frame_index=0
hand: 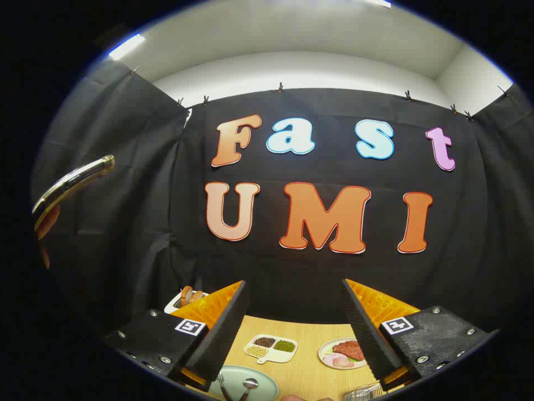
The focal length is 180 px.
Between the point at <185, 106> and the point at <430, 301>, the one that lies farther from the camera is the point at <185, 106>.
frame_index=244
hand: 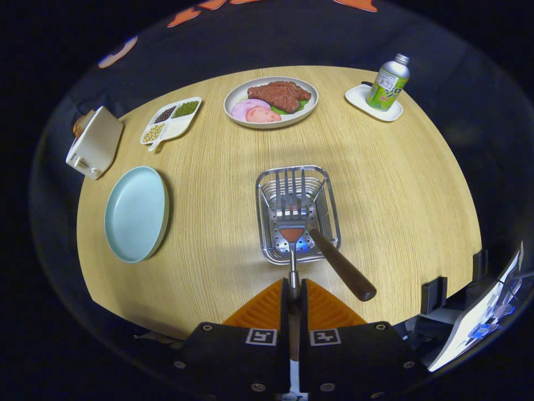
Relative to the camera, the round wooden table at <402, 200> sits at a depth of 251mm.
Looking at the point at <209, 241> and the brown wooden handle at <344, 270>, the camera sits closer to the brown wooden handle at <344, 270>.
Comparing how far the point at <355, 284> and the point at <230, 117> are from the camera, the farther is the point at <230, 117>.
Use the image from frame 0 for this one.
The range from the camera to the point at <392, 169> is 638mm.
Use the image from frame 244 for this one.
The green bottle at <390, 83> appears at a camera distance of 231mm.
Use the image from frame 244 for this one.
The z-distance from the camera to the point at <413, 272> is 210mm.
